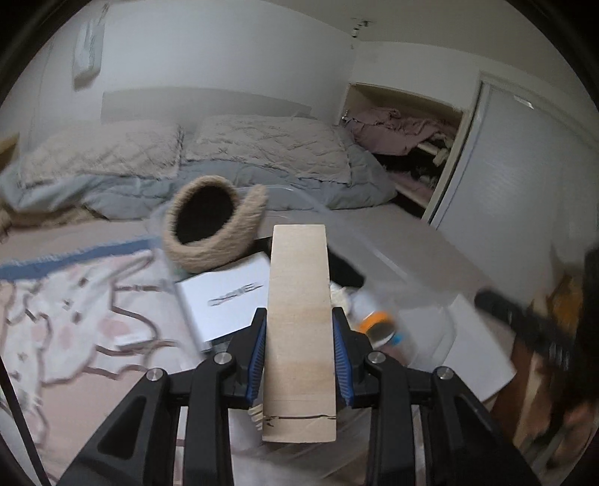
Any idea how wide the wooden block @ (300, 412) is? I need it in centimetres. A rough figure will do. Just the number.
3
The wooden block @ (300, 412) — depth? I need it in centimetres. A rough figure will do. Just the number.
8
